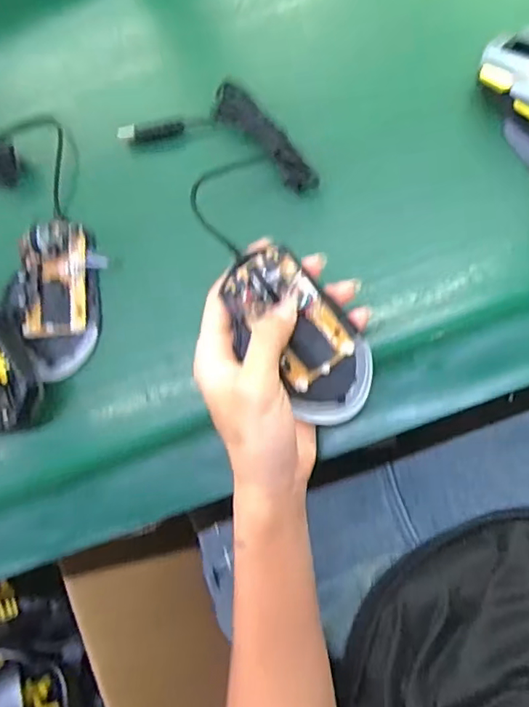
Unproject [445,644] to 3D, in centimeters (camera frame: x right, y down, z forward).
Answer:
(11.7, 18.6, 33.5)

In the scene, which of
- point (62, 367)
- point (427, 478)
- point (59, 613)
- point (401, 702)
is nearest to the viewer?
point (401, 702)

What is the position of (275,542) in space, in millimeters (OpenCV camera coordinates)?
(9, 111, 315)

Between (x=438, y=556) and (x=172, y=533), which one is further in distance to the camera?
(x=172, y=533)

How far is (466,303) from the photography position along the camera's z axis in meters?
0.349

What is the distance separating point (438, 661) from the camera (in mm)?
333

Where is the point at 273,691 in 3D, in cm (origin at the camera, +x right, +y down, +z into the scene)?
(0.8, 20.2, 32.5)

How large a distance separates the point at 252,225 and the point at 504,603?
295 millimetres

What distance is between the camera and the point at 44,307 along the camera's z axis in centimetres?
39.6

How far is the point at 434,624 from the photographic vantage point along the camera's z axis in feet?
1.111

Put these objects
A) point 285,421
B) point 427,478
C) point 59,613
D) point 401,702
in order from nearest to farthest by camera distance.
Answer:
point 285,421
point 401,702
point 427,478
point 59,613

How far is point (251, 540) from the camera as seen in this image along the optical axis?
0.315 m

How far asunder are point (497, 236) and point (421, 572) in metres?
0.236

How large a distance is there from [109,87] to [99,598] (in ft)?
1.491

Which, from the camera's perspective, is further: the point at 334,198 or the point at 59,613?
the point at 59,613

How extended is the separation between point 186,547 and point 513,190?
1.550 feet

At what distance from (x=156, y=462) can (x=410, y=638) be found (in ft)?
0.677

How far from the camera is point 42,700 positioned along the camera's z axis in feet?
1.788

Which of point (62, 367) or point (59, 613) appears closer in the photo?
point (62, 367)

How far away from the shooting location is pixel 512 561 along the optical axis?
342 millimetres

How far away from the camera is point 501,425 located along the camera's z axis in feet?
1.458

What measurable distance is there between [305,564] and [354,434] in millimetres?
86

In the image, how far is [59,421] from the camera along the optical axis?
389mm
